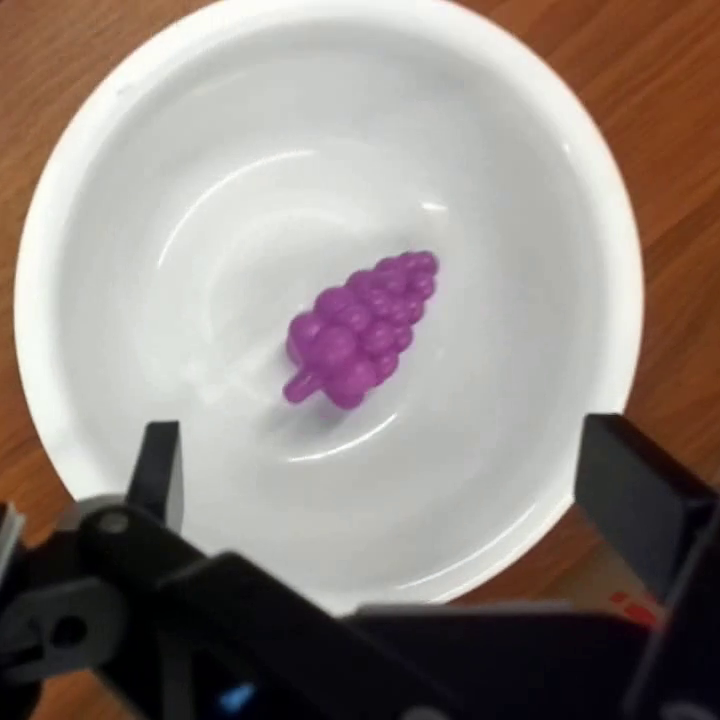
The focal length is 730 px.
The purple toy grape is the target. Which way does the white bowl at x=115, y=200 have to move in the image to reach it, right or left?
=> Right.
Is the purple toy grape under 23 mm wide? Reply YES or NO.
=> NO.
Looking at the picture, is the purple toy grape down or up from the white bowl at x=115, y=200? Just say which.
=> Down.
